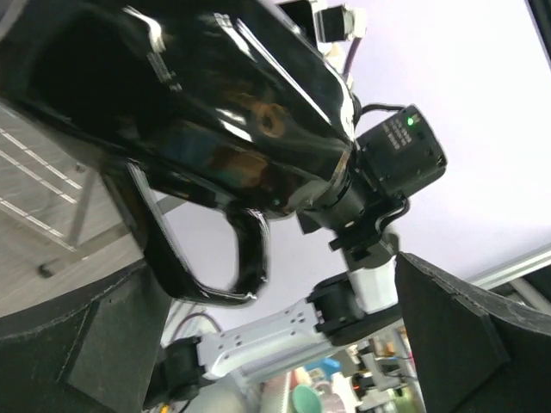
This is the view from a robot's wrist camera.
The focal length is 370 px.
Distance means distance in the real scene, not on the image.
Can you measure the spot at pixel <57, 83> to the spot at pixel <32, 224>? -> ~62.9 centimeters.
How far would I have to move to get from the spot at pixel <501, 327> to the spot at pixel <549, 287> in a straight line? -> ~511.4 centimeters.
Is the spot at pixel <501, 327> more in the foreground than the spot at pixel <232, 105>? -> Yes.
